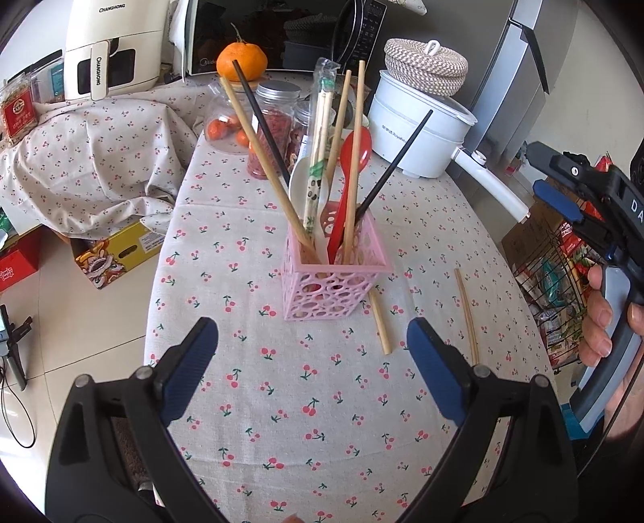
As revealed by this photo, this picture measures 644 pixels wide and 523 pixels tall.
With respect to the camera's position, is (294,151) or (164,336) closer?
(164,336)

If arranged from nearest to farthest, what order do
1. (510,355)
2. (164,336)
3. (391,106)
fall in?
(164,336), (510,355), (391,106)

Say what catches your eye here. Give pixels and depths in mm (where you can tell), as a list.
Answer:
- air fryer [115, 54]
- pink holder [334, 278]: 190 mm

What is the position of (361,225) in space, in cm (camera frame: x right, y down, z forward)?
(4.6, -2.5, 22.6)

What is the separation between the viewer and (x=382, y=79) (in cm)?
39.6

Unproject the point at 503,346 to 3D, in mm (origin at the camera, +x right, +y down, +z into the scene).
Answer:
(290, 142, 270)

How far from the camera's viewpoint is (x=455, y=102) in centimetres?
43.5

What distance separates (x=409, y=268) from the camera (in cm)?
32.6

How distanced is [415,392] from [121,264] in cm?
66.5

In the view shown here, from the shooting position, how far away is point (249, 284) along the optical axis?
26.1 cm

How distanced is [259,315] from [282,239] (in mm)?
103

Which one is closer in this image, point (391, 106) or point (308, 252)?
point (308, 252)

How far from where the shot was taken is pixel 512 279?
36.5cm

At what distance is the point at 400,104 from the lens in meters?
0.382

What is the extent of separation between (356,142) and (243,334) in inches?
7.89

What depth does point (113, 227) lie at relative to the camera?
0.438 m

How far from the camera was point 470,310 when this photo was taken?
30.3cm

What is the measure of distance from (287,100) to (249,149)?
97 millimetres
